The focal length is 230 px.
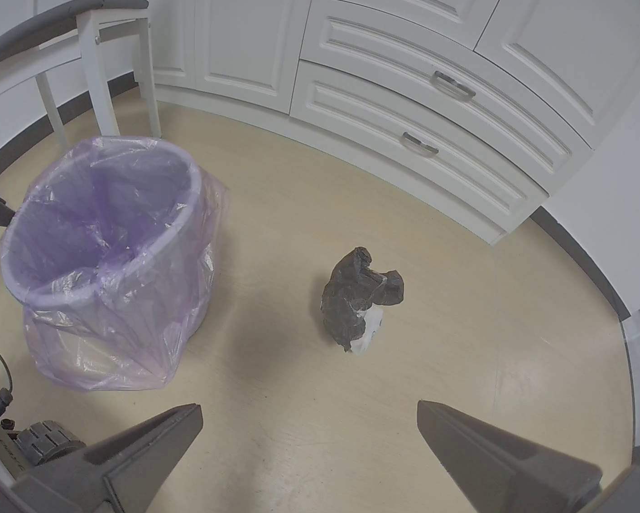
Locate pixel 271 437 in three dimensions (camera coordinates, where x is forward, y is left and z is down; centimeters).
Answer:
(27.8, 6.9, 26.1)

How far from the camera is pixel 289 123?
74.1 cm

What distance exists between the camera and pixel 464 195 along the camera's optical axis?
653mm

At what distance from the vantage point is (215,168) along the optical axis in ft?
1.971

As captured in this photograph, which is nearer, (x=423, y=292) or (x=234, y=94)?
(x=423, y=292)

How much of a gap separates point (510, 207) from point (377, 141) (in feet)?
1.464

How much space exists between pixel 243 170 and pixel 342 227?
1.036 feet

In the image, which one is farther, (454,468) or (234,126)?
(234,126)

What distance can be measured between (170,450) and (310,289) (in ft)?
1.301

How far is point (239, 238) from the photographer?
1.568 ft

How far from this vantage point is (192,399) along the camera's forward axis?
0.280 metres

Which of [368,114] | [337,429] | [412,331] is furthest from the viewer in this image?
[368,114]

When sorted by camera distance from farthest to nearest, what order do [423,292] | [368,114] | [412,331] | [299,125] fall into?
[299,125], [368,114], [423,292], [412,331]

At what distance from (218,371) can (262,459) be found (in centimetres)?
15.0

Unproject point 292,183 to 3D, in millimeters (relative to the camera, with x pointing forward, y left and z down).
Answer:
(630, 72, -198)

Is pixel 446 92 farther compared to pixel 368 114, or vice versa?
pixel 368 114

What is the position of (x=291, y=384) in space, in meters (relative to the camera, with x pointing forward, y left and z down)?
(0.334, 0.043, 0.200)

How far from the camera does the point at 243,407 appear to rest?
0.295 meters

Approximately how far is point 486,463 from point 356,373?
1.172 feet

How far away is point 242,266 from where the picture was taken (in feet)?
1.444

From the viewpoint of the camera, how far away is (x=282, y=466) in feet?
0.834

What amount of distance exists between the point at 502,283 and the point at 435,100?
1.830 feet

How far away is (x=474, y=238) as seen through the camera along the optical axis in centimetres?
71.9
